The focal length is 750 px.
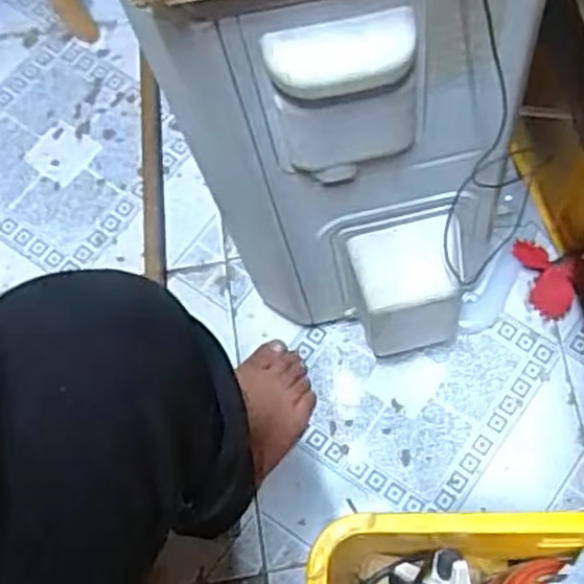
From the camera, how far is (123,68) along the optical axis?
1.16 m

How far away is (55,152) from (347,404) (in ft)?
1.78

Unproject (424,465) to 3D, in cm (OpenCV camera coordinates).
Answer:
(16.0, 20.9, 86.9)

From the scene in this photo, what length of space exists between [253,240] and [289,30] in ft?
1.05

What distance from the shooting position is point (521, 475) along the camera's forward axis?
2.781 feet

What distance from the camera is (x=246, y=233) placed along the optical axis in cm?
78.7

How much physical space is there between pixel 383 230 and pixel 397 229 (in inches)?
0.53

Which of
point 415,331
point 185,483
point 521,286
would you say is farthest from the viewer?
point 521,286

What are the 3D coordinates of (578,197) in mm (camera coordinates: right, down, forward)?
(339, -111, 860)

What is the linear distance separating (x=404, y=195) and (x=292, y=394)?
0.31m

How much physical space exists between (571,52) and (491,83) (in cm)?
11.4

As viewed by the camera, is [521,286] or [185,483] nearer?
[185,483]

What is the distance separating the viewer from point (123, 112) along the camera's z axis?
3.715 feet

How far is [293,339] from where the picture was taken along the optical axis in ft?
3.14

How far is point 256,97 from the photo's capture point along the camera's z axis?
1.799 feet

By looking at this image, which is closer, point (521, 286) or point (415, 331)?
point (415, 331)

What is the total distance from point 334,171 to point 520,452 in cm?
44.8

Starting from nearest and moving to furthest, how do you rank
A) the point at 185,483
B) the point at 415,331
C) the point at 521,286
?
the point at 185,483 → the point at 415,331 → the point at 521,286

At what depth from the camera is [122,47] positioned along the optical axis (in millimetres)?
1178

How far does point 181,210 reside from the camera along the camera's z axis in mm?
1060

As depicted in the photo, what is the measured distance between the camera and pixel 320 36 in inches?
19.56

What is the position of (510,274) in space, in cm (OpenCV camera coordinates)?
(28.3, -2.2, 94.3)

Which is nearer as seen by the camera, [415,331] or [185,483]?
[185,483]
